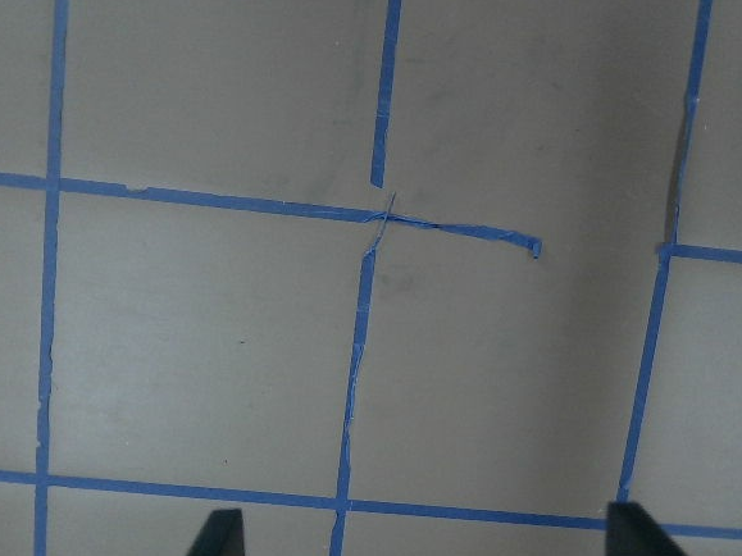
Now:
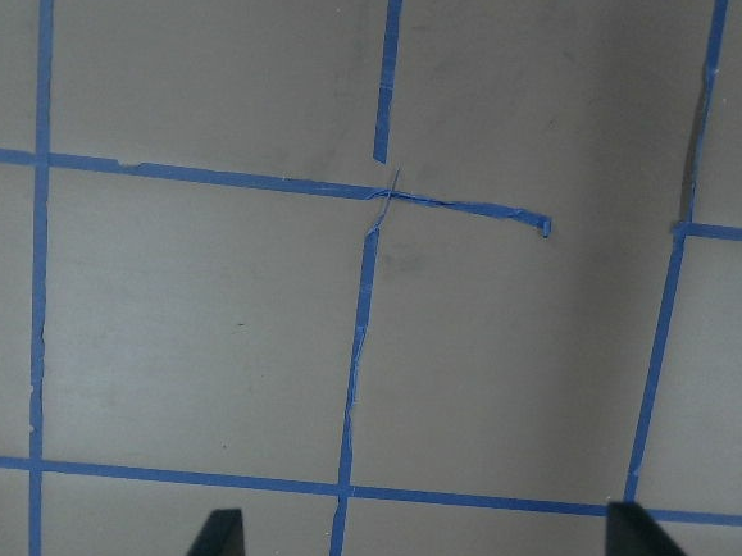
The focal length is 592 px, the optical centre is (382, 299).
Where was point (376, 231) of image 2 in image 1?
[372, 252]
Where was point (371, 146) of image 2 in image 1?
[368, 172]
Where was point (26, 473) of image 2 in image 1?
[32, 487]
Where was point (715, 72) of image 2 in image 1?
[696, 101]
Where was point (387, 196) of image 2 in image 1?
[384, 219]
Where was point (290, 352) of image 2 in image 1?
[290, 369]
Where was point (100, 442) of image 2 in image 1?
[105, 457]
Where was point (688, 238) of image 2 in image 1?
[673, 259]
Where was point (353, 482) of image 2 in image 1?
[351, 496]
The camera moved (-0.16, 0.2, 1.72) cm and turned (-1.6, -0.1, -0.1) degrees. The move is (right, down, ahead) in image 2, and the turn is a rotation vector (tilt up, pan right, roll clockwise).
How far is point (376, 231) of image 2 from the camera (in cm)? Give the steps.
Match in image 1: (372, 252)
Lens distortion: small
With the camera's turn undone = (372, 252) rotated by (1.6, 0.1, 0.1) degrees = (373, 235)
Parallax in y = 235 - 231 = 4 px, too small to triangulate
Depth ~ 45.0 cm
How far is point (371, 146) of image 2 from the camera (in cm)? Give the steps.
Match in image 1: (368, 172)
Lens distortion: small
With the camera's turn undone = (368, 172) rotated by (1.6, 0.1, 0.1) degrees = (369, 155)
Parallax in y = 155 - 146 = 9 px, too small to triangulate
Depth ~ 43.9 cm
